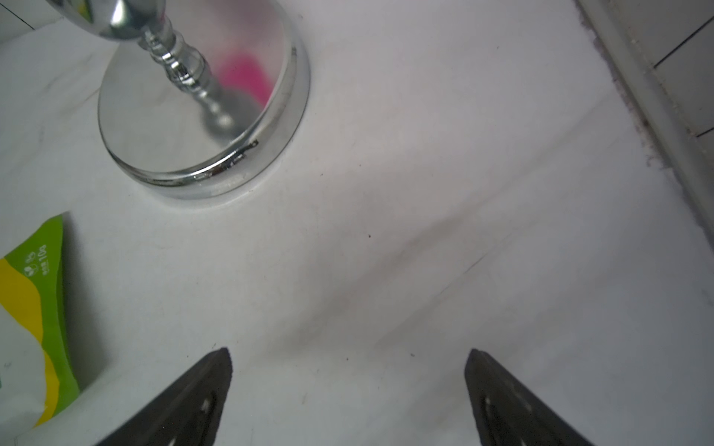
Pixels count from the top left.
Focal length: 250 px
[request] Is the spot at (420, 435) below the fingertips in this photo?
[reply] Yes.
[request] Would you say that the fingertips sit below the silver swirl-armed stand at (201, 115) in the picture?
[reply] Yes.
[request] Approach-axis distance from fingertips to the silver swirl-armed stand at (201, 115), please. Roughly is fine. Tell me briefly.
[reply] Looks like 105 mm.
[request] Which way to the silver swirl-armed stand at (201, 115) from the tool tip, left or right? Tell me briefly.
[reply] Left, no doubt.
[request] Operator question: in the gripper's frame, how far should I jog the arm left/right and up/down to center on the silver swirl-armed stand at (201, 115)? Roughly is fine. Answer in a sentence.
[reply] Shift 94 mm left and 74 mm up.
